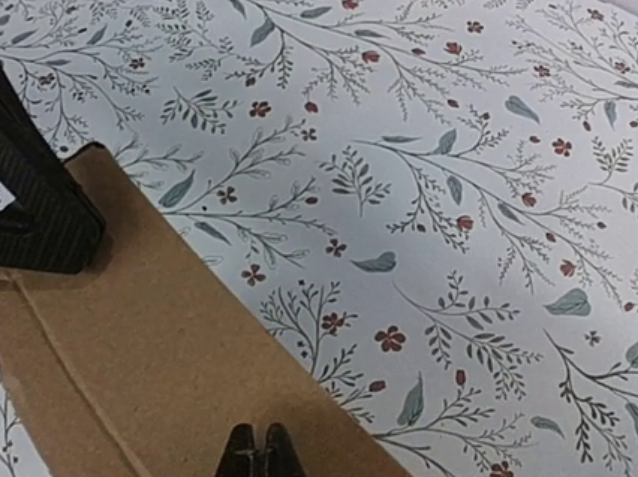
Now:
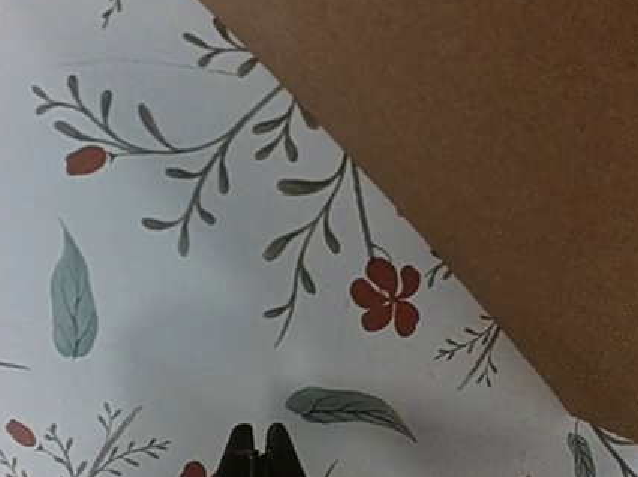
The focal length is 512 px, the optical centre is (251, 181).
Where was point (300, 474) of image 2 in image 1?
on the gripper
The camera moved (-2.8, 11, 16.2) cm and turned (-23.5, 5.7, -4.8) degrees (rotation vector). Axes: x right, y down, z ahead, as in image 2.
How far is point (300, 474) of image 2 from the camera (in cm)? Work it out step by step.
Same point in image 1: it moves with the camera, so can't triangulate
Depth ≈ 7.2 cm
